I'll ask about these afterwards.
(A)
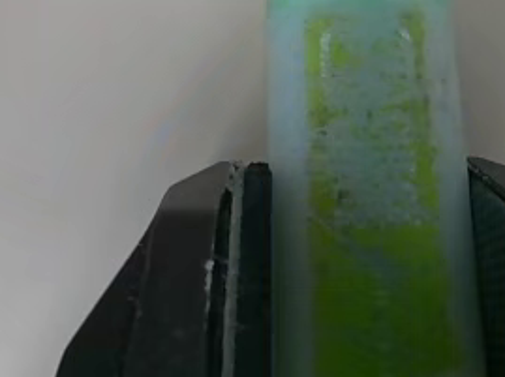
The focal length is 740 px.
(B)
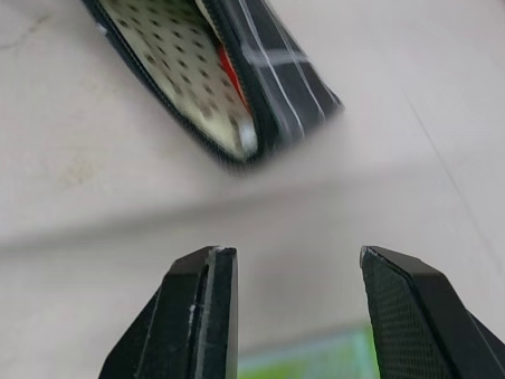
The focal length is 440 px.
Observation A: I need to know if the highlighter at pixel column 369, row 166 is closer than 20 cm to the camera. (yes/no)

yes

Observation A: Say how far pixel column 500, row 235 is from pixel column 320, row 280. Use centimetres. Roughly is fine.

2

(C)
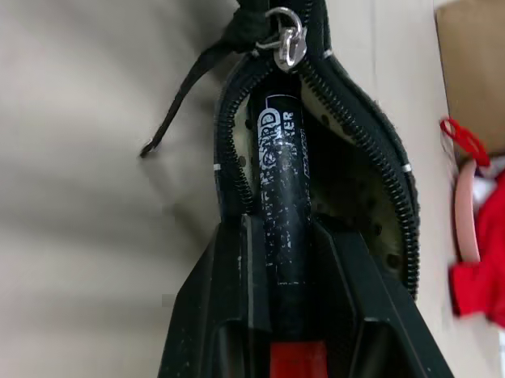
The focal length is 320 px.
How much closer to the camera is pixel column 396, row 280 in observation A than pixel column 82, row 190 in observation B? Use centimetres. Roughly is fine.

10

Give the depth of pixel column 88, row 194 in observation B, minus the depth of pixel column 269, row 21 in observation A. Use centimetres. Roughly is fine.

9

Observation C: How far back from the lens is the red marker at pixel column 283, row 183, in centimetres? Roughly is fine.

9

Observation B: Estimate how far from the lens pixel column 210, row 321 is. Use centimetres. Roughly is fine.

7

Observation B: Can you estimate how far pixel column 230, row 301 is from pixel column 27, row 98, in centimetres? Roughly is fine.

16

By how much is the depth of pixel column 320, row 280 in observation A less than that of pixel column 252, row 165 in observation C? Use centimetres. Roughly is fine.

2

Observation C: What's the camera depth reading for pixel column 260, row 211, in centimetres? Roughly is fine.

9

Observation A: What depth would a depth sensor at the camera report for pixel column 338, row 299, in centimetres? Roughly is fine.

8

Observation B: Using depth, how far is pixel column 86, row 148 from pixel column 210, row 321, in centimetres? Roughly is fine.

14

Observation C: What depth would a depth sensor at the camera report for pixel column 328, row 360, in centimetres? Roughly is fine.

7

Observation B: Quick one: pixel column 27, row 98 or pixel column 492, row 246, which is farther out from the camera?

pixel column 492, row 246

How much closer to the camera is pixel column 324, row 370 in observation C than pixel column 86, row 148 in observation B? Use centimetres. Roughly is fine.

11

